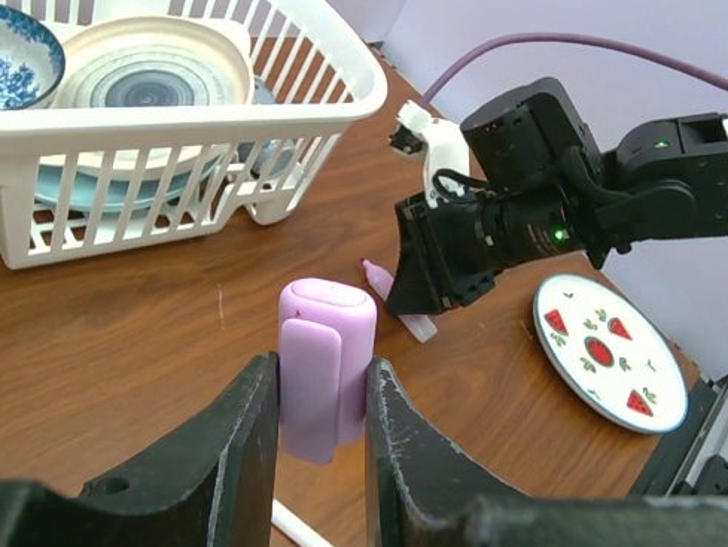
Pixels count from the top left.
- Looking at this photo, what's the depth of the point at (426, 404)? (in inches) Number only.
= 19.8
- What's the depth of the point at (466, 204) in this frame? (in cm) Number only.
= 45.5
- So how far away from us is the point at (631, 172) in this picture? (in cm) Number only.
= 36.0
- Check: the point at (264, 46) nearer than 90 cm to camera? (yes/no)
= yes
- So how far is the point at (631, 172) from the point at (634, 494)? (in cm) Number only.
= 34.2
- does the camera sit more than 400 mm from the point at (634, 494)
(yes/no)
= yes
